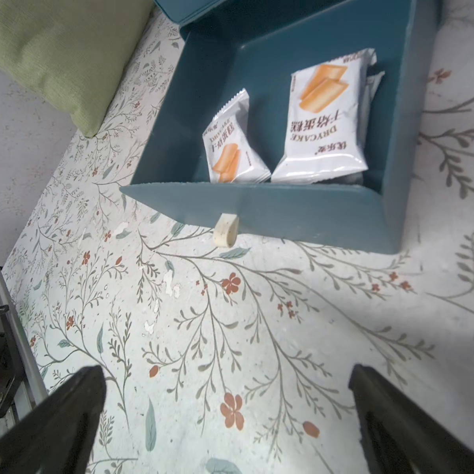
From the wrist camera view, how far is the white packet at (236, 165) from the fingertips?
0.150 meters.
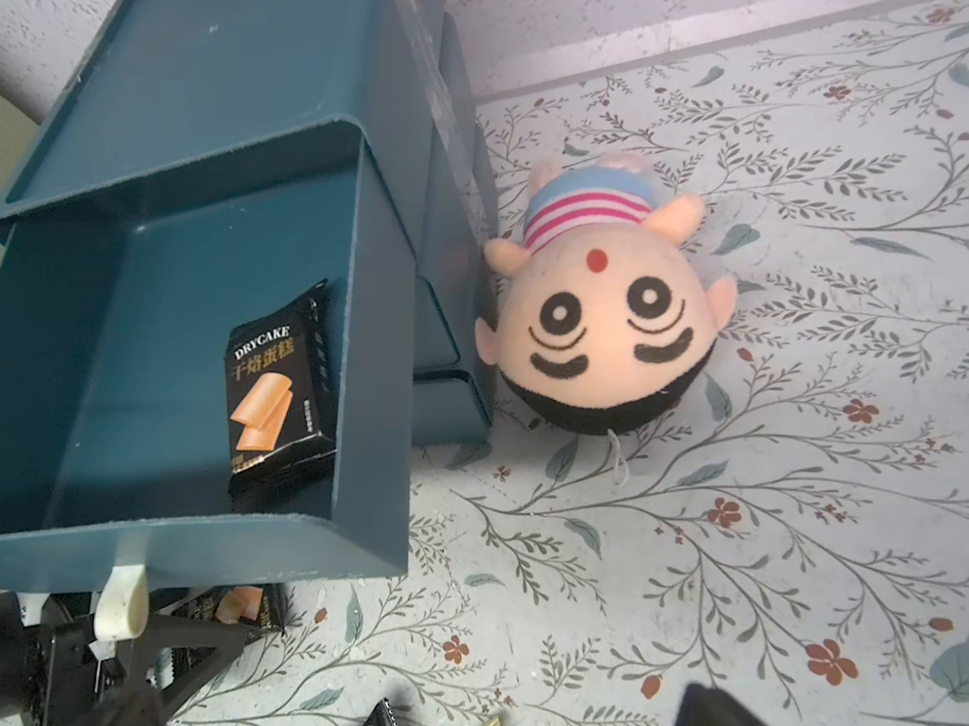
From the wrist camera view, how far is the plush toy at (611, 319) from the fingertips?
0.228 meters.
